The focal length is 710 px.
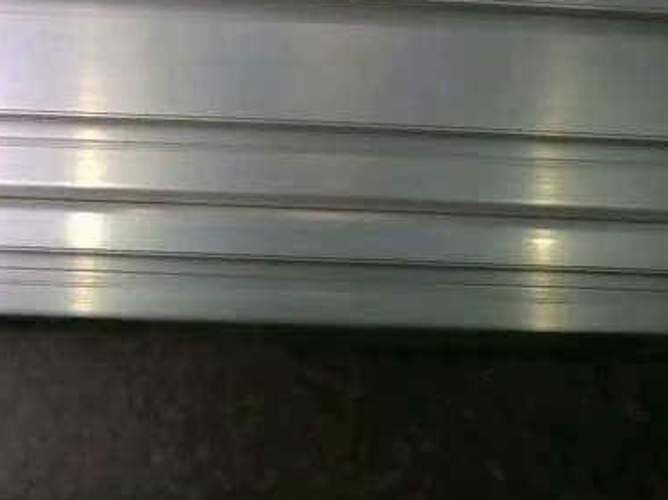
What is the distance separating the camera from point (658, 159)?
225mm

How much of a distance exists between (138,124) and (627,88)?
5.90 inches

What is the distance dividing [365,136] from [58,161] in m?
0.09

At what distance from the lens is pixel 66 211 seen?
0.21m

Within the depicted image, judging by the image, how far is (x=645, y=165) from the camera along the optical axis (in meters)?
0.23

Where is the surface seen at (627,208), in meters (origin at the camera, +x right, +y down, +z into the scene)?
(0.091, -0.013, 0.224)

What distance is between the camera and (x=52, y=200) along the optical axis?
0.21 metres

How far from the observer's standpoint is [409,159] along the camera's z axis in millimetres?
219

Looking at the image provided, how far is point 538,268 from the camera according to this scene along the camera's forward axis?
0.22 meters

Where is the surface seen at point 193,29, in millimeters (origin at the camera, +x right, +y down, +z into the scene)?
(-43, -67, 213)

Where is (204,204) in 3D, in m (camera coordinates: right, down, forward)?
(-0.040, -0.014, 0.215)

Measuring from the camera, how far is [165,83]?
0.21 metres

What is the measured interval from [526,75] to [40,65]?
14.8cm

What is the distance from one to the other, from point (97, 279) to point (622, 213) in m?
0.16

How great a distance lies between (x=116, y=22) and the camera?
0.21 m

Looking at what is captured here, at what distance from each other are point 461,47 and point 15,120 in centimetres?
13.8

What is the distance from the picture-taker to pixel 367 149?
218 millimetres

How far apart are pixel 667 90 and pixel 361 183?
0.10 meters
